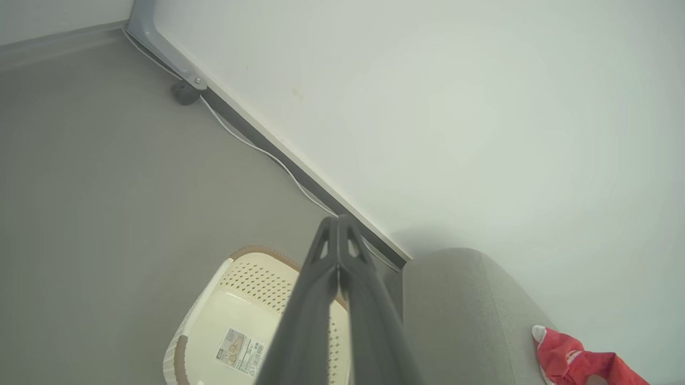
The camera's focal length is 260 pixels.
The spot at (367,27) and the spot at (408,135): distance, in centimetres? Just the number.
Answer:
27
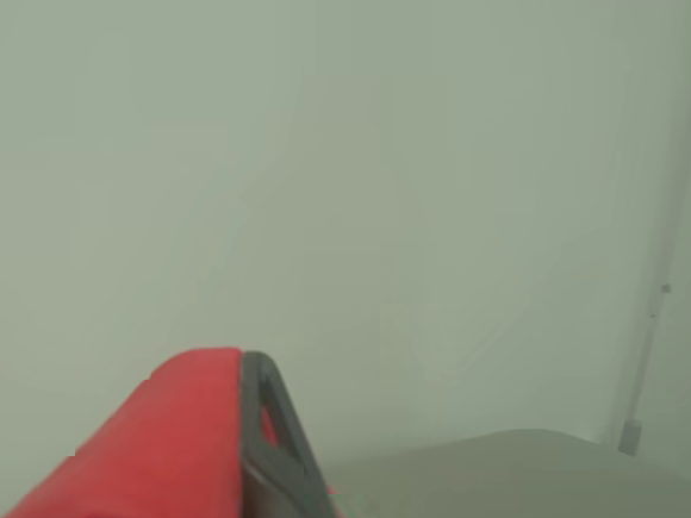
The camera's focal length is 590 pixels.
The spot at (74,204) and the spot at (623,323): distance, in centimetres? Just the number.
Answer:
98
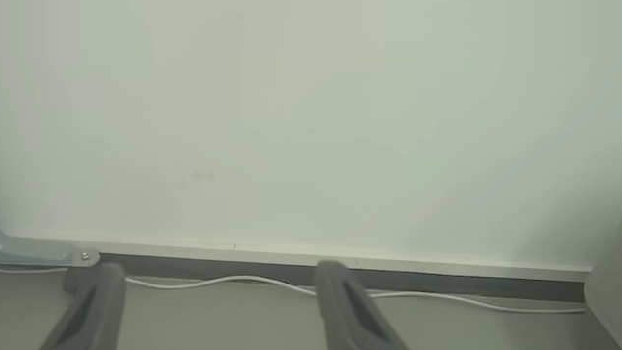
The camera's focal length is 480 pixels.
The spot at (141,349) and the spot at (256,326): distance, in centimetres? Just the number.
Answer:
19
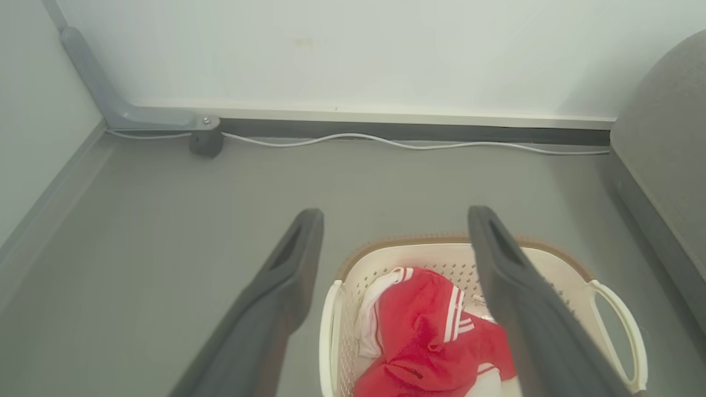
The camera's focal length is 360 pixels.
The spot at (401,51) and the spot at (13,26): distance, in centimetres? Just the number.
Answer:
60
